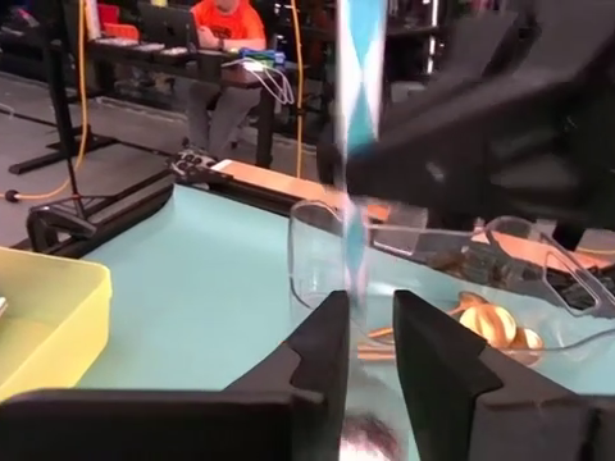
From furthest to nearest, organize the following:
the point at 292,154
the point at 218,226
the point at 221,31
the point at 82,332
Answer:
the point at 292,154 > the point at 221,31 > the point at 218,226 > the point at 82,332

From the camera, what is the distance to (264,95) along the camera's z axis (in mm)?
2127

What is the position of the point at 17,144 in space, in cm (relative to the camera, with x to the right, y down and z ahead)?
(-198.4, -59.2, 293.4)

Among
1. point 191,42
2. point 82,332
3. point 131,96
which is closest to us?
point 82,332

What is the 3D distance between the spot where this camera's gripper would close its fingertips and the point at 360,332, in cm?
28.5

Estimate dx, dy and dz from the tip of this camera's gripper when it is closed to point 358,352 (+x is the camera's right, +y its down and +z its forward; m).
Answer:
(0.028, 0.087, 0.253)

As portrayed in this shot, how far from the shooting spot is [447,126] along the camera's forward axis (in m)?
0.10

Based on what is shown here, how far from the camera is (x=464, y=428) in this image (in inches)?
2.38

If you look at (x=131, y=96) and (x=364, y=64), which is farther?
(x=131, y=96)

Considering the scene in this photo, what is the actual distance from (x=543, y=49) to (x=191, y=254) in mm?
421

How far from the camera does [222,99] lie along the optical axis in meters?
2.69

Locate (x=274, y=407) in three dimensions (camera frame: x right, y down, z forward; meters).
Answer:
(-0.003, 0.015, 0.035)

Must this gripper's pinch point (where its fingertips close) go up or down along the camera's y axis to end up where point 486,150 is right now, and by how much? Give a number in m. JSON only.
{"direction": "up", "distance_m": 0.040}

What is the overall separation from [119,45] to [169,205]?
6.126ft

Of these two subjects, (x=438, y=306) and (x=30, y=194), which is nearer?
(x=438, y=306)

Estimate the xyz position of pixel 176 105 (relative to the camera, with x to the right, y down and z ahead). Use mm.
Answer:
(-1157, -1105, 3739)

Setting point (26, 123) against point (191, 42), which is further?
point (26, 123)

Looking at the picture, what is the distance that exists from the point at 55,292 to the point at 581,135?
379mm

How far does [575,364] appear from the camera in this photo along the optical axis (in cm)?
37.3

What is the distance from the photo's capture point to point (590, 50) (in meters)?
0.10

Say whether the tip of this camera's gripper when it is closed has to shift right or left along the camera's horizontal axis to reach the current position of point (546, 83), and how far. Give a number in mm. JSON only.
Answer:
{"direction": "right", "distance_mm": 41}

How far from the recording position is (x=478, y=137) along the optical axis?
0.10 meters

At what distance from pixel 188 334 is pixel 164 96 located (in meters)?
3.79

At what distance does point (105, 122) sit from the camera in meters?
3.47

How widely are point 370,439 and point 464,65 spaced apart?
265 mm

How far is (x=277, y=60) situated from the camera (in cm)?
220.2

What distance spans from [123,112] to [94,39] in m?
1.73
